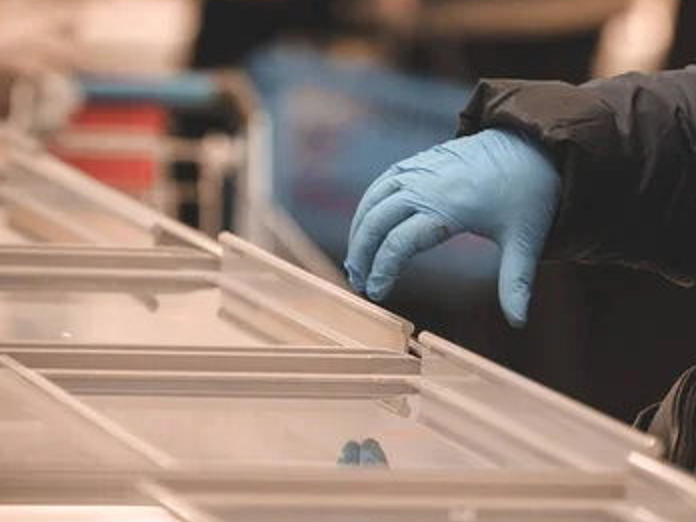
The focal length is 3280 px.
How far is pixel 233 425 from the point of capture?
269 cm

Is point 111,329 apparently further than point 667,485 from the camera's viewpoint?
Yes

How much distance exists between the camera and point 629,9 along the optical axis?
38.5 ft

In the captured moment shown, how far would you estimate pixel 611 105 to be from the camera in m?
3.33

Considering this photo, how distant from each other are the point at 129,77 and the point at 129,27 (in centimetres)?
352

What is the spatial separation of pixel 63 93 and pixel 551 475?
4631mm

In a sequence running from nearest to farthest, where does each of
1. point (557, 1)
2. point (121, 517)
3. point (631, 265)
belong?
point (121, 517) < point (631, 265) < point (557, 1)

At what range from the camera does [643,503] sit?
2270mm

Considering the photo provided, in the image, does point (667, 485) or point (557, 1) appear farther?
point (557, 1)

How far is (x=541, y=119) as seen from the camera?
10.7 ft

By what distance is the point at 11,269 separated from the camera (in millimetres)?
3742

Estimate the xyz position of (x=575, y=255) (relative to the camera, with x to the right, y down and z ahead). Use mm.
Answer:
(239, -6, 3455)

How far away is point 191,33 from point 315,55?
61cm

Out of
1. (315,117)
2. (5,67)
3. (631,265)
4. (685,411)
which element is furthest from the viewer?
(315,117)

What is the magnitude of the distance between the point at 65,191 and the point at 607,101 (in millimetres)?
1270

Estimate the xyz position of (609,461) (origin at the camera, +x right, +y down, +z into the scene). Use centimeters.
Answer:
(19, 14, 237)

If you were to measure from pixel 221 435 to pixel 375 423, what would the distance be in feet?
0.53

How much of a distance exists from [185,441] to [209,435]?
0.05 metres

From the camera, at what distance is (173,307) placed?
3.51 meters

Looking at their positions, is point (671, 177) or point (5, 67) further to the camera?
point (5, 67)

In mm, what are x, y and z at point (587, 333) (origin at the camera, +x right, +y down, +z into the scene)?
(726, 219, 9969)

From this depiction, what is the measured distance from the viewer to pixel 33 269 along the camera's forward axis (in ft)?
12.3

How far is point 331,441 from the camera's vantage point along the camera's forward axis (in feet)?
8.54
